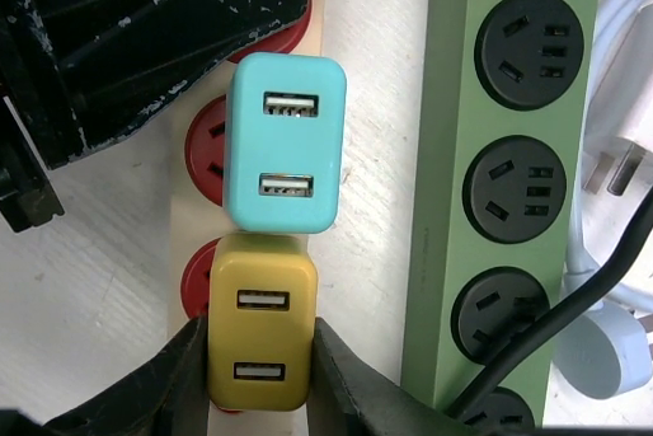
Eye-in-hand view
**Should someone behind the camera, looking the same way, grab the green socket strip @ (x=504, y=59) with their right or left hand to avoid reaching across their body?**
Right.

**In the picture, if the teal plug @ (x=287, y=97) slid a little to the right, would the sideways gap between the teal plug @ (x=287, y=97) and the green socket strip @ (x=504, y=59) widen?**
No.

